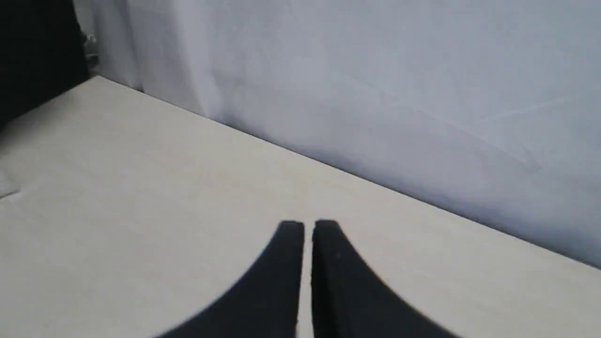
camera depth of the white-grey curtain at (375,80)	0.732 metres.
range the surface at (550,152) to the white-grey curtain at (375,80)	0.302 metres.
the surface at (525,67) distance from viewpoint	0.619 metres.
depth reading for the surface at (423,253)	0.710 metres.
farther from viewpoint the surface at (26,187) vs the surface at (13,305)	The surface at (26,187).
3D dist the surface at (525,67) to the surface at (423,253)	0.330 metres.
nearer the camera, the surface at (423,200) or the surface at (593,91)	The surface at (593,91).
